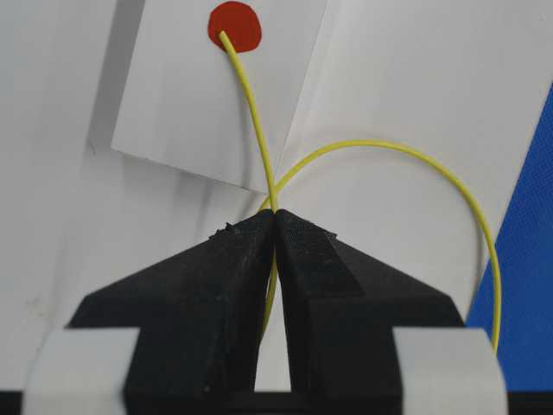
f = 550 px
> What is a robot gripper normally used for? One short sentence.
It is used for grasping and holding objects.
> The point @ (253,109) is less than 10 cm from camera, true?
No
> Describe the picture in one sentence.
A black gripper holds a thin yellow cord whose end is over a red dot on a white square, with a pale surface around it and a blue area at the right.
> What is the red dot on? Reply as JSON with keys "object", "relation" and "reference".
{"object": "red dot", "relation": "on", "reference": "white square"}
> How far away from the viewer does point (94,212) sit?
20.0 cm
